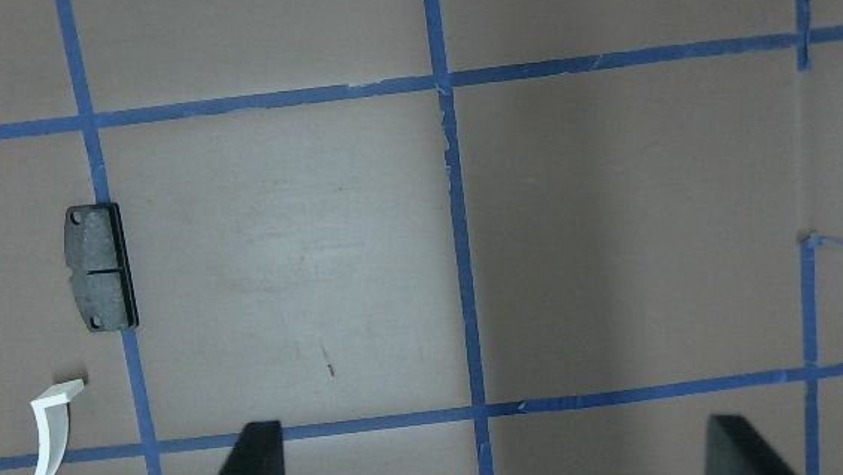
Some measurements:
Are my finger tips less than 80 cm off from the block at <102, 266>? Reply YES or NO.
YES

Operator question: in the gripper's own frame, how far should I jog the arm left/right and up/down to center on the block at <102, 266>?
left 24.3 cm, down 3.4 cm

